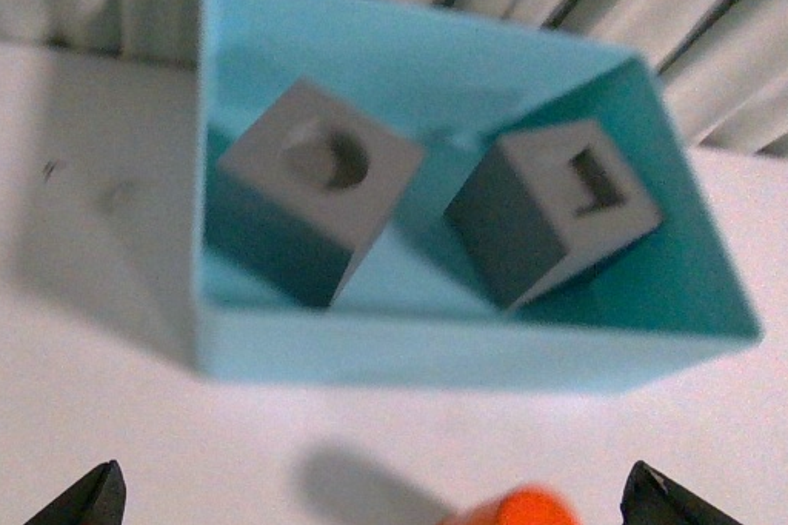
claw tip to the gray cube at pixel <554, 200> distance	0.326 meters.
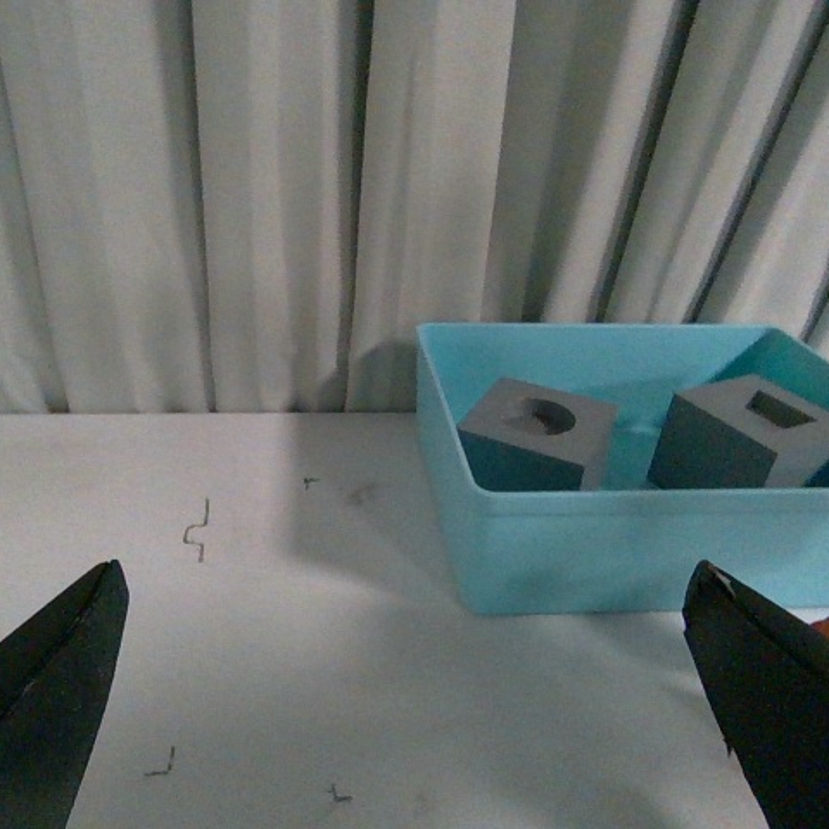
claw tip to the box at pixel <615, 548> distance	0.342 meters.
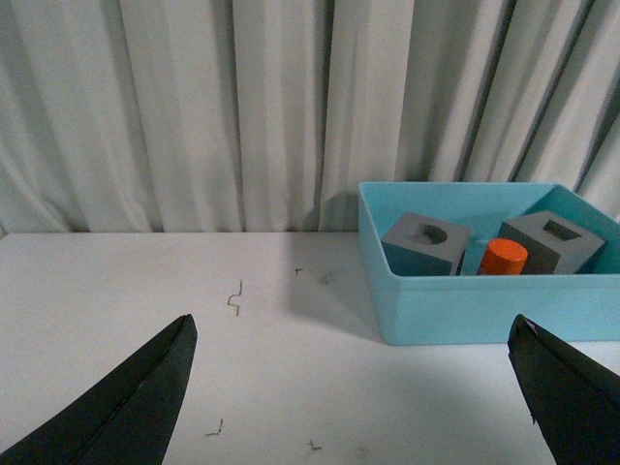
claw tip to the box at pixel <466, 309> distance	0.345 meters.
